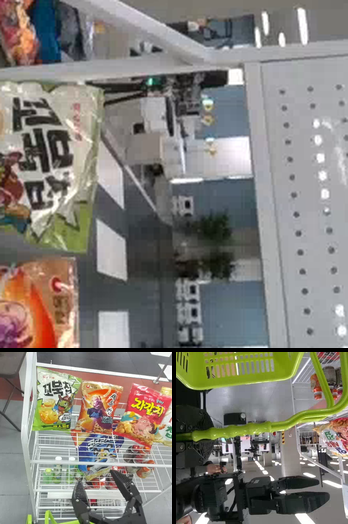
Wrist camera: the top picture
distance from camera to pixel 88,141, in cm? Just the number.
58.7

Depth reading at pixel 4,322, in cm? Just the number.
49.6

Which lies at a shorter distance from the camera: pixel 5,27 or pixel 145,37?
pixel 145,37

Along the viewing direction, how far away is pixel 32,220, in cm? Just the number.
54.1

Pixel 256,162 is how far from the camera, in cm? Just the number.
56.1

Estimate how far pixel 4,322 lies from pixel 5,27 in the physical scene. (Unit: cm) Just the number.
103.0

